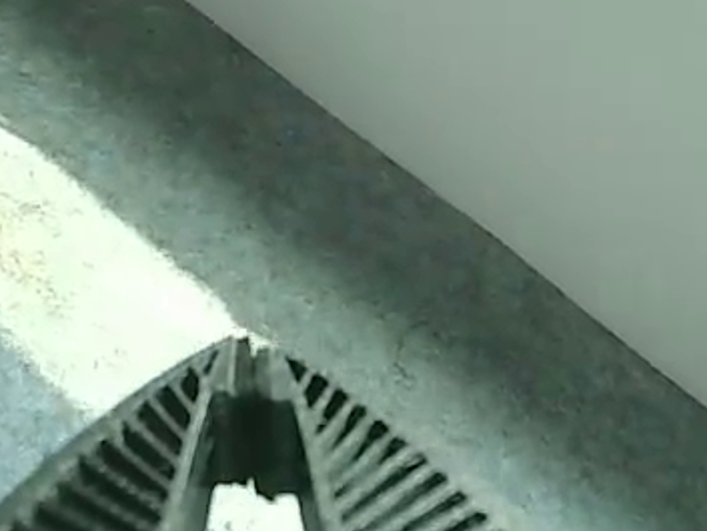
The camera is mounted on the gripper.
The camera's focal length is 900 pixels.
Q1. Need depth of the surface at [657, 525] from the camera.
A1. ~15.1 inches

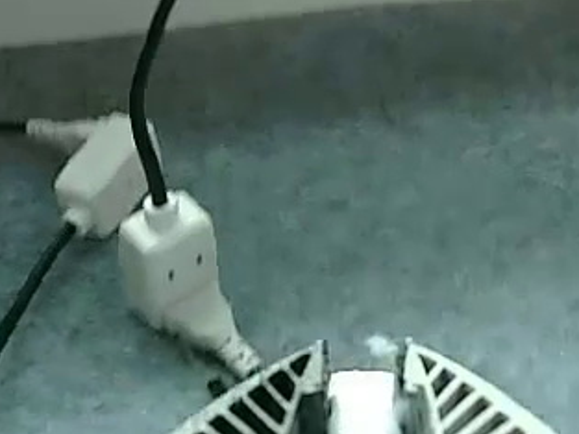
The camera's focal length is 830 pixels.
Q2. Need depth of the surface at [30, 109] from the camera.
A2. ~17.3 inches

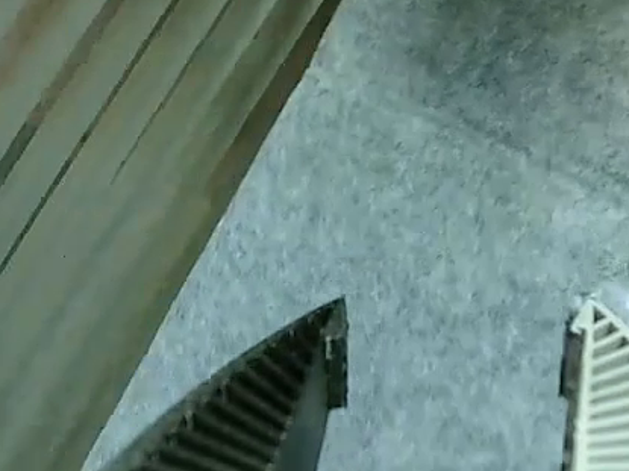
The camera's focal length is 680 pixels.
Q3. Need depth of the surface at [508, 265] from the camera.
A3. ~8.4 inches

